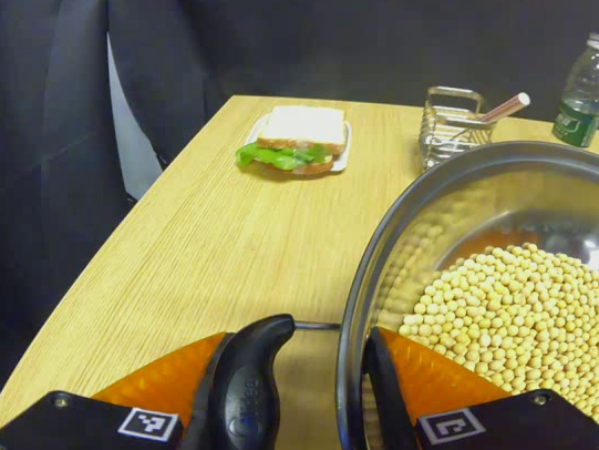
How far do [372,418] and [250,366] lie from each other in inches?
1.86

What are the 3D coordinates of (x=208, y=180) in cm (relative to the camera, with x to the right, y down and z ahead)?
(-11.3, -6.1, 42.7)

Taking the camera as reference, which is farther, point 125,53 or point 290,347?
point 125,53

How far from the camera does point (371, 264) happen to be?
14.3 cm

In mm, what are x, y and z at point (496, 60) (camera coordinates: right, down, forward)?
(378, -333, 523)

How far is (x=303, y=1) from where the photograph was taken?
0.53m

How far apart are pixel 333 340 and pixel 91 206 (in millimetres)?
658

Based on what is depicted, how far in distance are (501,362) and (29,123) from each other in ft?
2.48

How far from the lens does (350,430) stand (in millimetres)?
91

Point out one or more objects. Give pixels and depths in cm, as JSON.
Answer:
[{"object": "steel pot", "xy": [529, 177], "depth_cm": 20.1}, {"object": "black side handle", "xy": [251, 406], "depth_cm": 9.8}, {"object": "wooden table", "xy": [209, 251], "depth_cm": 34.1}]

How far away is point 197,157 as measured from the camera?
1.523 ft

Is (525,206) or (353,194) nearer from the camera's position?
(525,206)

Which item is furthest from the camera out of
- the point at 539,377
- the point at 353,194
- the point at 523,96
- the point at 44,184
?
the point at 44,184

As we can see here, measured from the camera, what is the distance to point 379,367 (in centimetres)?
11.3

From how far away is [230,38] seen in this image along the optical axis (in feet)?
2.05

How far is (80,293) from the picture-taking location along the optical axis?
29.1 cm

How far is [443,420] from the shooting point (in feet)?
0.23

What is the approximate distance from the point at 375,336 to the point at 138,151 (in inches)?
31.37
